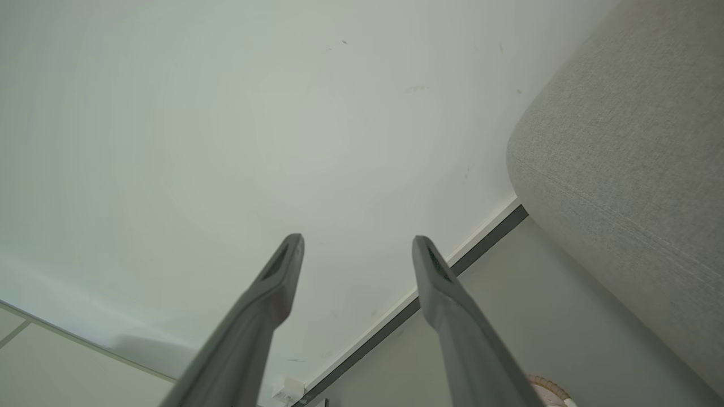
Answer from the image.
Which is the closer of the two, the surface at (x=379, y=78) or the surface at (x=232, y=252)?

the surface at (x=379, y=78)

Of the surface at (x=468, y=234) and the surface at (x=602, y=34), which is a longer way from the camera?

the surface at (x=468, y=234)

Estimate depth: the surface at (x=466, y=376). In cm, please.

6.4 cm

Any idea how far the surface at (x=541, y=184) is from the surface at (x=602, y=34), in cm?

18.1 cm

From where this photo was taken, how far away is the surface at (x=541, y=184), in cm?

31.3 cm

How far away from the viewer does the surface at (x=637, y=100) sit, in cm?

21.9 cm

How far would I have to move to get from the surface at (x=232, y=252) to the surface at (x=466, y=376) in a straight line, in cm?

78.8 cm

